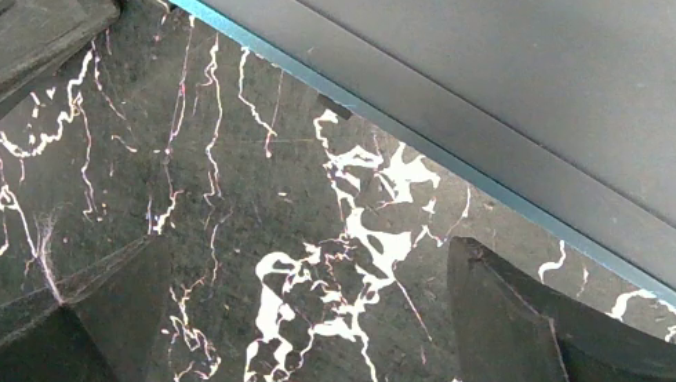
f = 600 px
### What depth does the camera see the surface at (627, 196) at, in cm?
Close to 15.9 cm.

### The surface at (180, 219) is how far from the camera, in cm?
It's roughly 27.1 cm from the lens.

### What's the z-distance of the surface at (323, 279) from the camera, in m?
About 0.258 m.

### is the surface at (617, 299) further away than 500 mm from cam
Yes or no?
no

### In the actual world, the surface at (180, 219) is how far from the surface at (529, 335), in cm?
The distance is about 20.8 cm.

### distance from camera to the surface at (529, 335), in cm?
8.8 cm.

